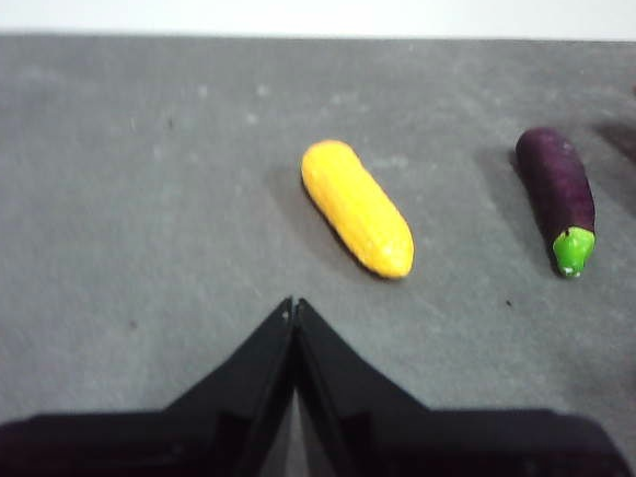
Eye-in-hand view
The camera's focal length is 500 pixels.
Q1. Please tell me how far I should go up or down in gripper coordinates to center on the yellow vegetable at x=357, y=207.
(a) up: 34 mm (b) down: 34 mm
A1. (b) down: 34 mm

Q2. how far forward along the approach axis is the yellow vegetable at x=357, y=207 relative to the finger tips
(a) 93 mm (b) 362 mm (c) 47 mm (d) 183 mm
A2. (d) 183 mm

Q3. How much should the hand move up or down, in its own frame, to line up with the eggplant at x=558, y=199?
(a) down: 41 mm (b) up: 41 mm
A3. (a) down: 41 mm

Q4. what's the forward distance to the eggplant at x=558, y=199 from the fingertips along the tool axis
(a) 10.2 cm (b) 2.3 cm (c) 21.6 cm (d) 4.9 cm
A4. (c) 21.6 cm

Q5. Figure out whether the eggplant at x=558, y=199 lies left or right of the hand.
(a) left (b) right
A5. (b) right

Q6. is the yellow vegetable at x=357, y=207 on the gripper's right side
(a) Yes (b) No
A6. (a) Yes

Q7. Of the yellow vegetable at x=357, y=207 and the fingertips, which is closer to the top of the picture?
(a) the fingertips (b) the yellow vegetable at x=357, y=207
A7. (b) the yellow vegetable at x=357, y=207

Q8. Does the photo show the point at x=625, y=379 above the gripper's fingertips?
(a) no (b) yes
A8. (a) no

